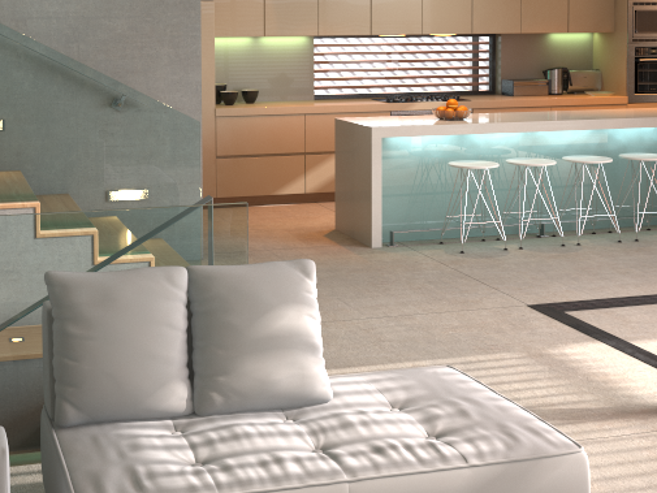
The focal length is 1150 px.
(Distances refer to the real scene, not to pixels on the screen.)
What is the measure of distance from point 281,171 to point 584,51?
12.1 feet

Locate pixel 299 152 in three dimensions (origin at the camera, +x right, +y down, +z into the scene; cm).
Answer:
(-26, -85, 1051)

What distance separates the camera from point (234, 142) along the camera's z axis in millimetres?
10260

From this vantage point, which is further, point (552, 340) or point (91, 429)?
point (552, 340)

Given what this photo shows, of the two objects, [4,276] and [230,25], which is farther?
[230,25]

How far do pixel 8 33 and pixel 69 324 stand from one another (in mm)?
2959

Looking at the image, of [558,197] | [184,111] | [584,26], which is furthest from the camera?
[584,26]

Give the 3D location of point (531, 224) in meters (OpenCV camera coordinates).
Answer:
(1.56, -0.18, 9.07)

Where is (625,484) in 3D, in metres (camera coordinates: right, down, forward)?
(1.08, 0.86, 4.49)

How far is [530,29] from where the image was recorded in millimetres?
11278

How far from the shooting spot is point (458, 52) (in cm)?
1166

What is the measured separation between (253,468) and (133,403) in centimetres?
57

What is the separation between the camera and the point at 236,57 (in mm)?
10749

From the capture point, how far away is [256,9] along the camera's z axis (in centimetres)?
1033

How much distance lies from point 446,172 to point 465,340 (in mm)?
2832

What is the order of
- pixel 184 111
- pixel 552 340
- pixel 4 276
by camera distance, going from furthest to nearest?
pixel 184 111 > pixel 552 340 > pixel 4 276

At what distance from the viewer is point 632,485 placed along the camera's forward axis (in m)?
4.48

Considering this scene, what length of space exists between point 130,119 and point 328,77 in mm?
4925

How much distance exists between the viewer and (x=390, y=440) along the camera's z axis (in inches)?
147

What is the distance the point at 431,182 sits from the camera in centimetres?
890

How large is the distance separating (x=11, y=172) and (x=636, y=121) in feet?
16.8

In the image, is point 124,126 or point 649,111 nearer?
point 124,126

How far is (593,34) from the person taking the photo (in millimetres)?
11952
